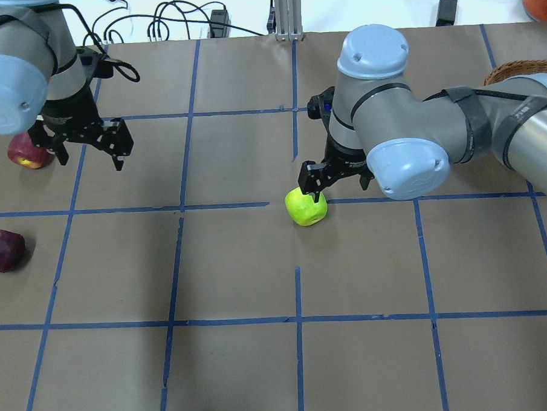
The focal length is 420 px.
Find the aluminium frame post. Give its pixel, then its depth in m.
(288, 27), 1.035 m
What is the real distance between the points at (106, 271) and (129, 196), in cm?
16.8
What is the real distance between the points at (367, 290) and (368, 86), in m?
0.445
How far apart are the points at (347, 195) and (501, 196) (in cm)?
31.4
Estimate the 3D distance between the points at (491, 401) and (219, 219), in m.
0.595
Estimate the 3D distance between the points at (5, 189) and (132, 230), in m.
0.326
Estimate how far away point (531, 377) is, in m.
0.724
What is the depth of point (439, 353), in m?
0.748
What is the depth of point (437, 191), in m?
0.875
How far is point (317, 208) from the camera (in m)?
0.806
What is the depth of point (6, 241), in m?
0.814
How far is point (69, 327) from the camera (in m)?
0.802
